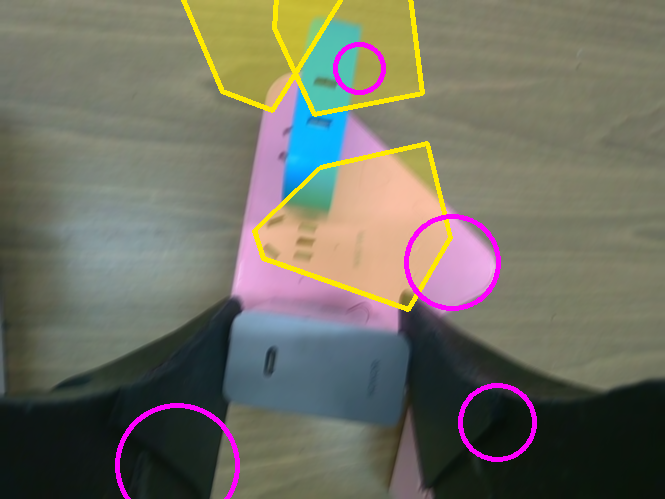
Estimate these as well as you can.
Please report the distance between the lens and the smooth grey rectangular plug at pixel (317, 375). 12.5 centimetres
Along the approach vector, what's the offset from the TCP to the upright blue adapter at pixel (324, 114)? 3.1 centimetres
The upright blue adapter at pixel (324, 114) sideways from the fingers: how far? 0.2 centimetres right
